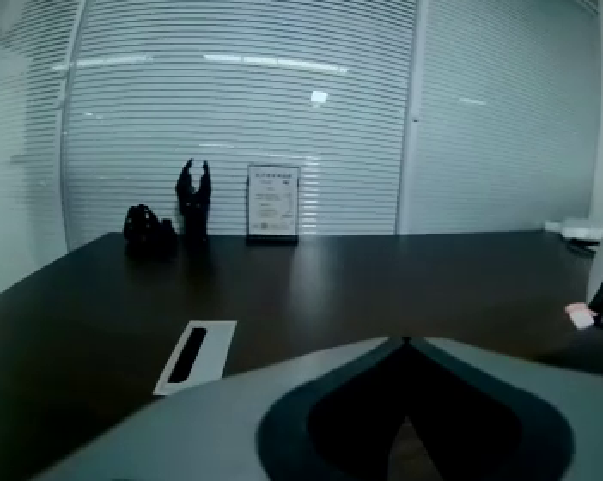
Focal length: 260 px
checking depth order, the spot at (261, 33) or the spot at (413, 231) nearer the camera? the spot at (261, 33)
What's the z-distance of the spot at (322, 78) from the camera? ~79.7 centimeters
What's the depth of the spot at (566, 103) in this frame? ~73.7 centimeters
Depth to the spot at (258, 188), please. ~83.3 centimeters
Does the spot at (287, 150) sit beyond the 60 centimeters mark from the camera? yes
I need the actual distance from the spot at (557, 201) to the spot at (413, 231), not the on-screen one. ~88.8 centimeters
